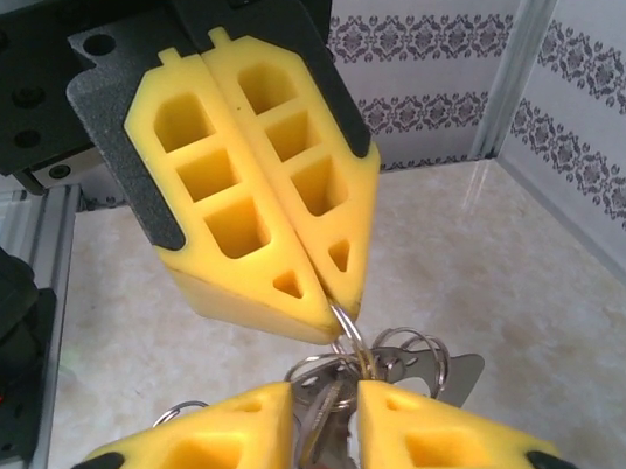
how far away is the spot at pixel (437,328) from the camera in this shot
I need it in m.
0.544
What is the depth value of the spot at pixel (340,285)? I need it in m.
0.094
In three-dimensional space, how far apart are the spot at pixel (127,155) and the spot at pixel (44,309)? I need it in m.
0.526
For this image, determine the depth of the spot at pixel (328,320). I need it in m.
0.092
Which of the spot at pixel (127,155) or the spot at pixel (44,309) is the shorter distance from the camera?
spot at pixel (127,155)
What distance is the spot at pixel (199,126) from the camera at? I need it in m.
0.097
From this vantage point, how far off is the spot at pixel (421,331)? I need it in m.
0.540
